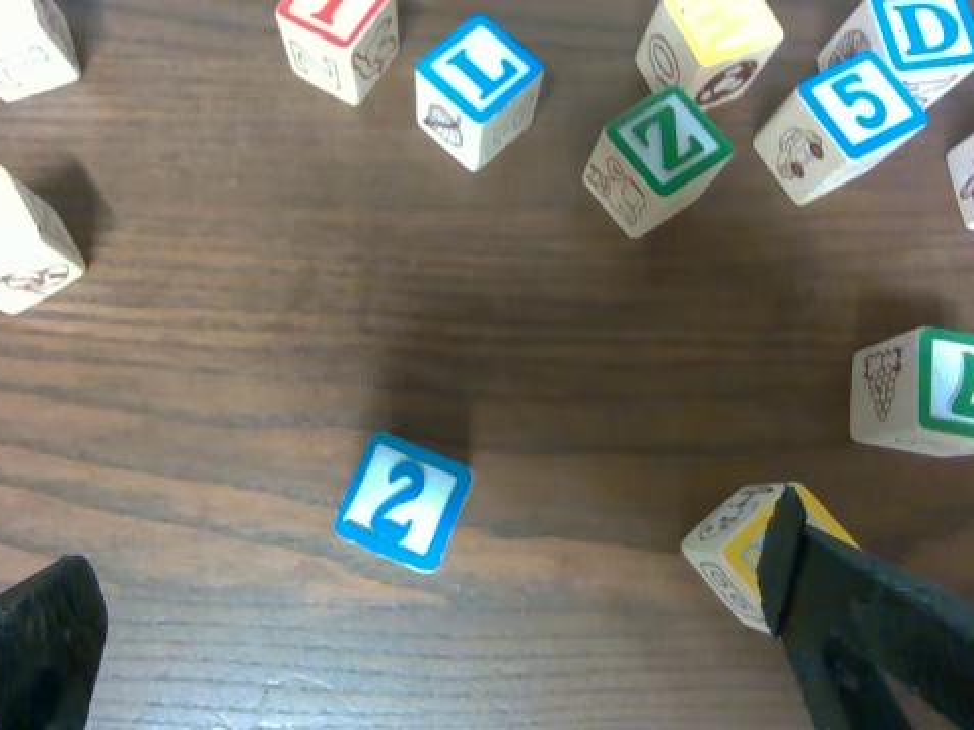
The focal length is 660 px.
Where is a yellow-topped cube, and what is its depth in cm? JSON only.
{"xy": [711, 41], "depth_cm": 21.0}
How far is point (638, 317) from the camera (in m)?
0.220
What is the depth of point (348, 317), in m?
0.221
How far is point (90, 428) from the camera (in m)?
0.213
